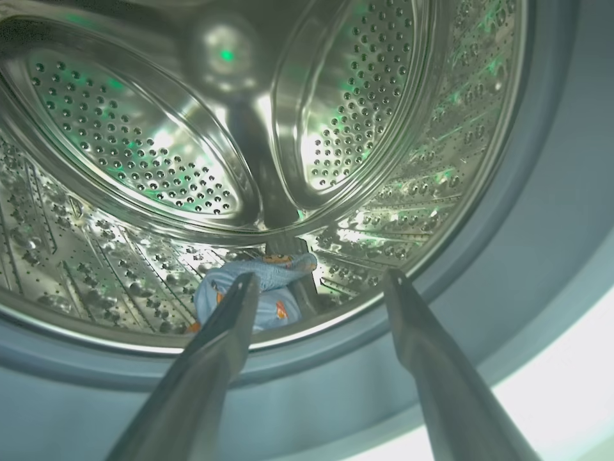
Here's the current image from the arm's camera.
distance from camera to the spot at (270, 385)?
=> 187 millimeters
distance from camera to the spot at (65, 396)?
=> 174 millimeters
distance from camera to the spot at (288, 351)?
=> 198 millimeters
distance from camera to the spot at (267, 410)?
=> 176 millimeters
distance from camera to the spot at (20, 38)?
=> 280 millimeters
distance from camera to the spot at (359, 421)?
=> 157 millimeters
